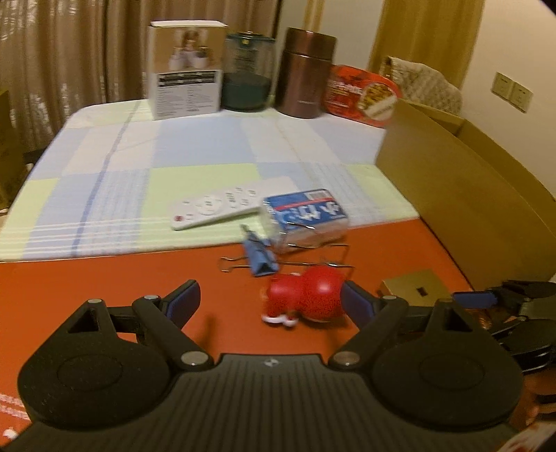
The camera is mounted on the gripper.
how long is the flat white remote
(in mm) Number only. 143
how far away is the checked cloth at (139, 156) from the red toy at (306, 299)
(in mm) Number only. 303
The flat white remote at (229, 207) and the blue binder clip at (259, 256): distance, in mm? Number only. 69
